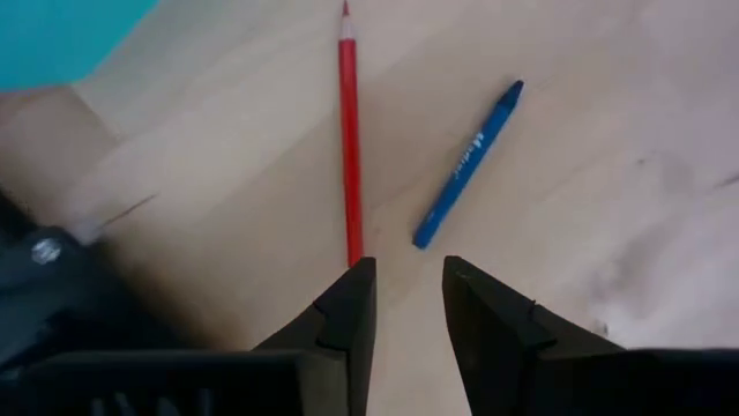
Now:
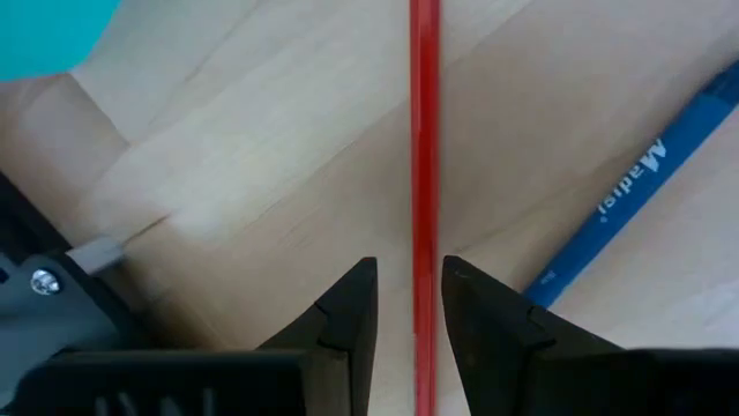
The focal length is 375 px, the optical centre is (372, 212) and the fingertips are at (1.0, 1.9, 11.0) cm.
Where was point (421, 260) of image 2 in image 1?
[353, 215]
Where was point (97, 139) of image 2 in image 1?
[89, 140]
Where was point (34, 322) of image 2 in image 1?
[29, 290]
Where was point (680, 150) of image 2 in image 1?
[490, 135]
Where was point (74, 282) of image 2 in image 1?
[72, 251]
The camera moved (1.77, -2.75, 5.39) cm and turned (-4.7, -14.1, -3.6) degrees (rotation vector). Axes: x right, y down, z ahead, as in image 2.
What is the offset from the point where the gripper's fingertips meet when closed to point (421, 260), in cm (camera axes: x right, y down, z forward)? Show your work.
Match in image 1: (353, 215)
Lens distortion: small
With the camera's turn undone = (353, 215) rotated by (4.7, 14.1, 3.6) degrees = (447, 186)
Parallax in y = 186 - 260 = -74 px
Pixels from centre = 186 - 212 = -26 px
Depth = (focal length × move down - pixels from centre × move ahead) / parallax = (375 × (-2.75) - (-26) × 5.39) / (-74) = (-1031.25 - (-140.14)) / (-74) = -891.11 / (-74) = 12.0 cm
Right of the camera = (x - centre x) × depth / focal length = (421 - 372) × 12.0 / 375 = 1.6 cm
Down from the camera = (y - centre y) × depth / focal length = (260 - 212) × 12.0 / 375 = 1.5 cm
Offset = (right, down, depth) - fingertips = (1.6, 1.5, 12.0) - (1.0, 1.9, 11.0) = (0.6, -0.4, 1.0) cm
If I closed now, would that point be between the fingertips? maybe
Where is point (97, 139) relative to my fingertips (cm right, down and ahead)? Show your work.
Match in image 1: (89, 140)
Lens distortion: small
With the camera's turn undone = (89, 140) rotated by (4.7, 14.1, 3.6) degrees = (215, 106)
Parallax in x = 215 - 97 = 118 px
Pixels from centre = 215 - 372 = -157 px
Depth = (focal length × move right - pixels from centre × move ahead) / parallax = (375 × 1.77 - (-157) × 5.39) / 118 = (663.75 - (-846.23)) / 118 = 1509.98 / 118 = 12.8 cm
Right of the camera = (x - centre x) × depth / focal length = (97 - 372) × 12.8 / 375 = -9.4 cm
Down from the camera = (y - centre y) × depth / focal length = (139 - 212) × 12.8 / 375 = -2.5 cm
Offset = (right, down, depth) - fingertips = (-9.4, -2.5, 12.8) - (1.0, 1.9, 11.0) = (-10.4, -4.4, 1.8) cm
If I closed now, would that point be between the fingertips? no
